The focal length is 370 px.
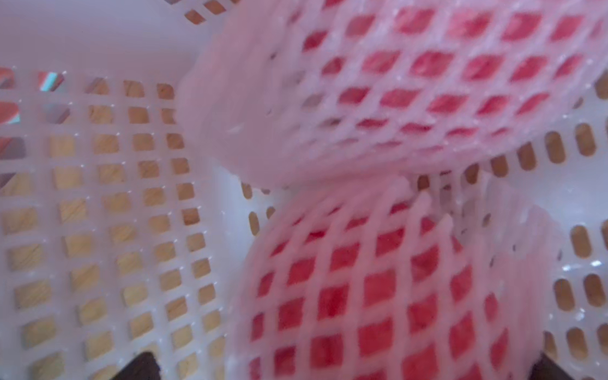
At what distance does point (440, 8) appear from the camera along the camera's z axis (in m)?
0.067

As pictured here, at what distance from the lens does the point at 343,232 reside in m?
0.099

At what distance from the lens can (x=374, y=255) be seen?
9.2cm

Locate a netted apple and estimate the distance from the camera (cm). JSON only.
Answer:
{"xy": [372, 340], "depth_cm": 8.6}

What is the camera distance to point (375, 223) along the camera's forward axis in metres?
0.097

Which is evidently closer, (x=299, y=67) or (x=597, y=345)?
(x=299, y=67)

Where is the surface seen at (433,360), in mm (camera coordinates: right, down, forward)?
(30, 35, 83)

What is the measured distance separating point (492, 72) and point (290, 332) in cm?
7.5

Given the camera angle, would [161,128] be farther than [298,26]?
Yes

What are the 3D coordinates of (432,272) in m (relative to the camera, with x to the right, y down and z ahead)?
(0.032, 0.019, 0.088)

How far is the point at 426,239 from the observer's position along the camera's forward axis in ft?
0.300

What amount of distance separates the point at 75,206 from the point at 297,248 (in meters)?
0.083

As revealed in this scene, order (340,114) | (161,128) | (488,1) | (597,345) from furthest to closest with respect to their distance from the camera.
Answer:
(161,128)
(597,345)
(340,114)
(488,1)

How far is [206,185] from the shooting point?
0.566ft

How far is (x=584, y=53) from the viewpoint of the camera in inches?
3.01

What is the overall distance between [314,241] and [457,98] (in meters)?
0.051

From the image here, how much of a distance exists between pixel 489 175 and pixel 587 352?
0.220ft

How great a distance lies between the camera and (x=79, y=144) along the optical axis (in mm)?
138
